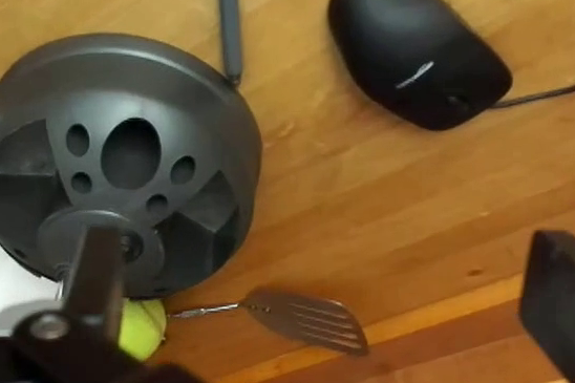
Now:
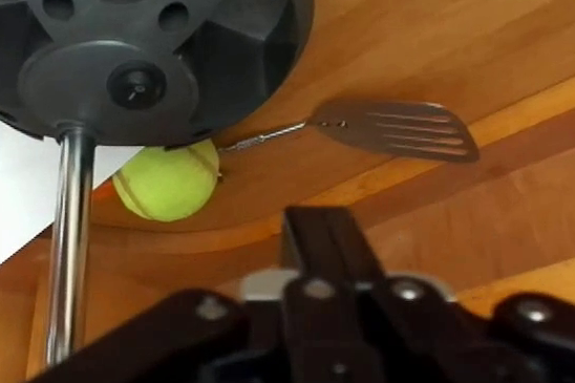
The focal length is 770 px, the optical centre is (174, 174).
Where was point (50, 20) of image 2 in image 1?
[73, 192]
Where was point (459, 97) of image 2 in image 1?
[359, 302]
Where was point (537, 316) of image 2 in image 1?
on the gripper
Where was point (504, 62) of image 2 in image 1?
[391, 280]
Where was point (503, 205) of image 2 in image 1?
out of view
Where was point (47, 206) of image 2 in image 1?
hidden
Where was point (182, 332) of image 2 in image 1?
on the gripper
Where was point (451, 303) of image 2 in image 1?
on the gripper
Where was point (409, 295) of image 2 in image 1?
on the gripper
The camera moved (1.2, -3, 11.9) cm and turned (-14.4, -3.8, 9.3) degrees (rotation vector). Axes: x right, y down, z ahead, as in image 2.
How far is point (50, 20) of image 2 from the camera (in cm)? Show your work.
Match in image 1: (73, 192)
Lens distortion: small
Without the rotation = (73, 192) rotated by (14.4, 3.8, -9.3) degrees = (111, 9)
Parallax in x = 111 - 50 = 61 px
Pixels from centre = 111 - 174 = -63 px
Depth = (focal length × move right - pixels from centre × move ahead) / parallax = (770 × 1.2 - (-63) × 11.9) / 61 = (924 - (-749.7)) / 61 = 1673.7 / 61 = 27.4 cm
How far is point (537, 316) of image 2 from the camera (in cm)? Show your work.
Match in image 1: it moves with the camera, so can't triangulate
Depth ≈ 11.8 cm
